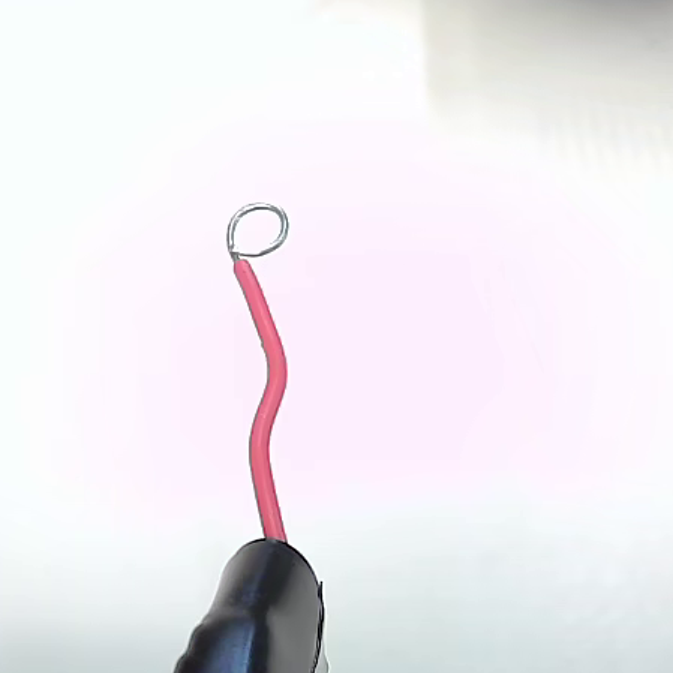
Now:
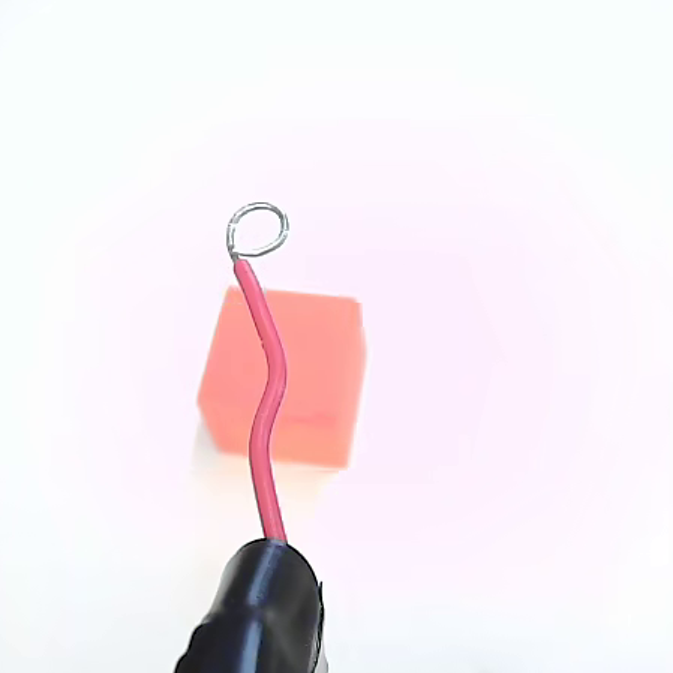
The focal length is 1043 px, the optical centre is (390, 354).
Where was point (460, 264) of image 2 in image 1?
out of view
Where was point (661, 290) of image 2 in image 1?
out of view
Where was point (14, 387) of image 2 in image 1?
out of view
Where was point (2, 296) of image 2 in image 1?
out of view
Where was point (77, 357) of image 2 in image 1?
out of view
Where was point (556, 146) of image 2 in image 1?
out of view
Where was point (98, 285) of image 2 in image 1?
out of view
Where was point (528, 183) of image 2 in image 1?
out of view
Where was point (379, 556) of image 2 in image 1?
out of view
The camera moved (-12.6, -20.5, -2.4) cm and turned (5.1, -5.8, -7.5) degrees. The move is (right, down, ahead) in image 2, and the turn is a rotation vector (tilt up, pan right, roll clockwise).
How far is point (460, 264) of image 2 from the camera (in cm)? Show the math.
Match in image 1: out of view, so can't triangulate
Depth by eye ≈ 44.2 cm
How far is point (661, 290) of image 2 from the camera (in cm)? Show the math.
Match in image 1: out of view, so can't triangulate
Depth by eye ≈ 43.2 cm
